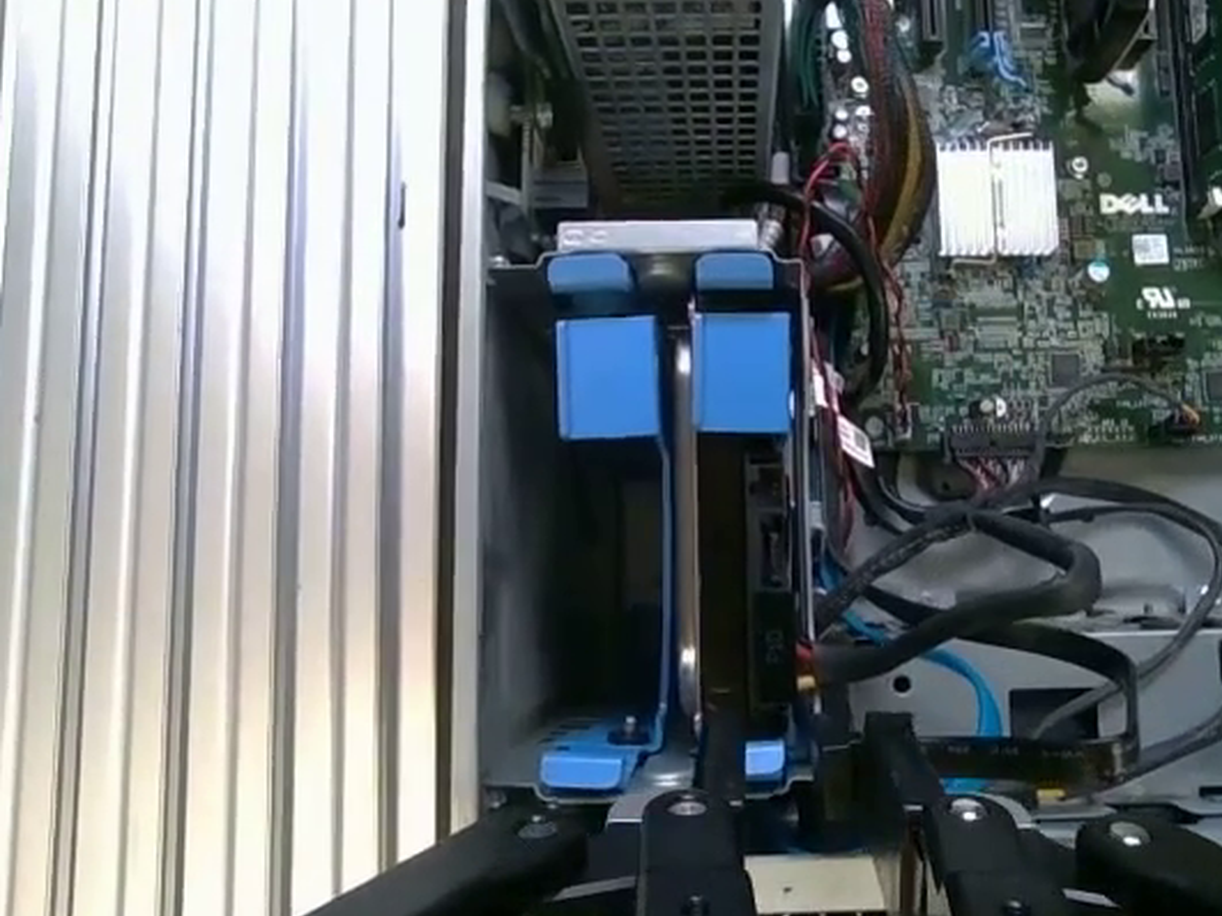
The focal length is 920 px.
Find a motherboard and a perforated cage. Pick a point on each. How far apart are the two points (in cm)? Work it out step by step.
Motherboard: pixel (1204, 130), depth: about 33.7 cm
Perforated cage: pixel (677, 63), depth: about 22.8 cm
Gap across the image: about 19.1 cm
Depth gap = 33.7 - 22.8 = 10.9 cm
Total distance = sqrt(gap across the image^2 + depth gap^2) = sqrt(19.1^2 + 10.9^2) = 22.0 cm
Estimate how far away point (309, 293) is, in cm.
36.2
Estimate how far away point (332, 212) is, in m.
0.367
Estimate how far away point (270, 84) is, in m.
0.372
